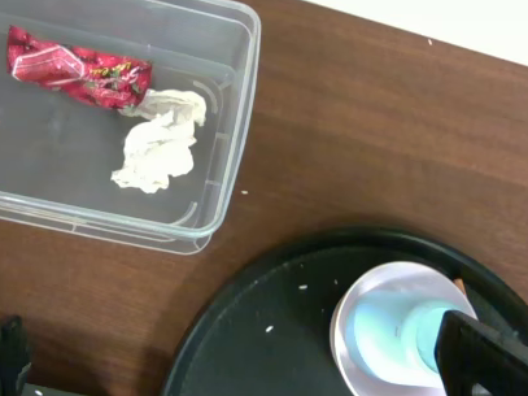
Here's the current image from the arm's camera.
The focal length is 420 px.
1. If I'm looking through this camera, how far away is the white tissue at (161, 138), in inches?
Its depth is about 14.3 inches.
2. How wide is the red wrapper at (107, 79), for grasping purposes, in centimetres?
About 4.5 centimetres, judging by the image.
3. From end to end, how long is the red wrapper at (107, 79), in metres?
I'd put the red wrapper at (107, 79) at 0.134 metres.
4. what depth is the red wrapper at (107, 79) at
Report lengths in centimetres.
The red wrapper at (107, 79) sits about 38.1 centimetres away.
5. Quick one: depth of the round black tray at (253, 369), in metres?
I'd estimate 0.347 metres.
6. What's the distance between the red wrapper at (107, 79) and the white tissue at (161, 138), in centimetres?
Straight line: 7.8 centimetres.
